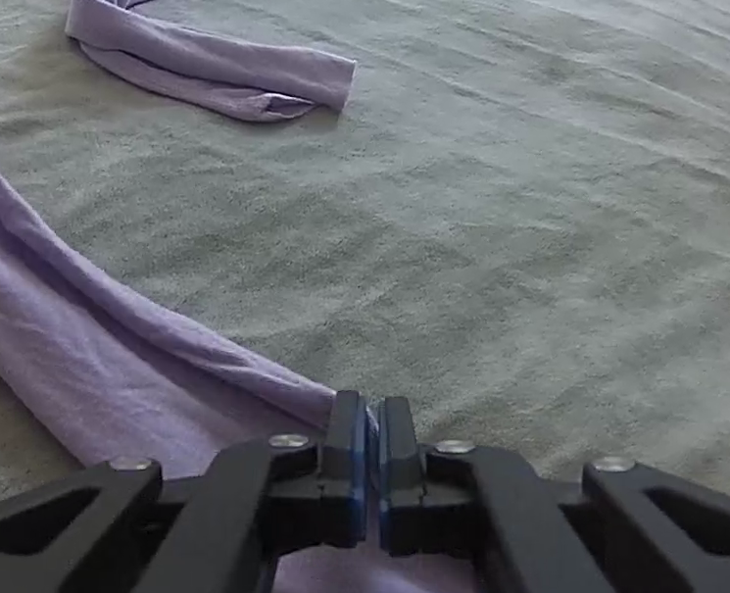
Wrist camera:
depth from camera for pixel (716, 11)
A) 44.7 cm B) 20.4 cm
A)
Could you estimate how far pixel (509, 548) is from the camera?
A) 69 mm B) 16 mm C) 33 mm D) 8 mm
A)
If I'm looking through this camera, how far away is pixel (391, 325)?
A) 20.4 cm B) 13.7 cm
A)
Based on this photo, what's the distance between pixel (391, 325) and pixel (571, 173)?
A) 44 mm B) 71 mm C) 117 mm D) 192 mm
C)
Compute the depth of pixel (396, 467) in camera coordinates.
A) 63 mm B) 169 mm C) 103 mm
C)
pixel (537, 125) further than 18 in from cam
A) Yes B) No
B)
